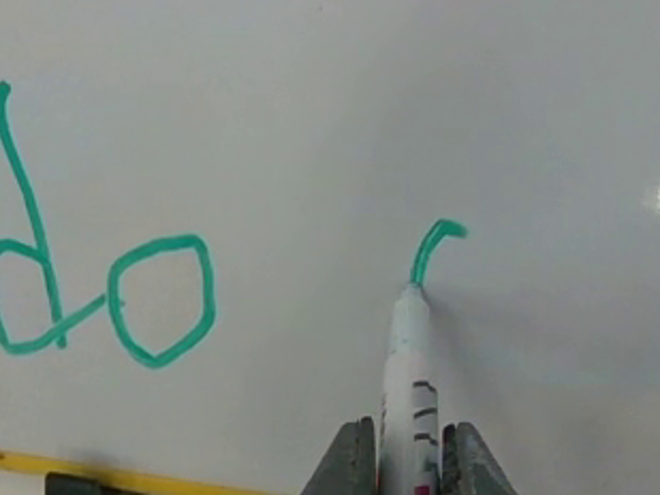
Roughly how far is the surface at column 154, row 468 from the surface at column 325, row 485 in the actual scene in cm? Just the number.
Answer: 13.8
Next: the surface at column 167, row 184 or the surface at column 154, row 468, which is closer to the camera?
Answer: surface at column 167, row 184
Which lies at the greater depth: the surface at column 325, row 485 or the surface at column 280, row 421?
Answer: surface at column 280, row 421
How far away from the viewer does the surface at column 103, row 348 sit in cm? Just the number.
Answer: 22.6
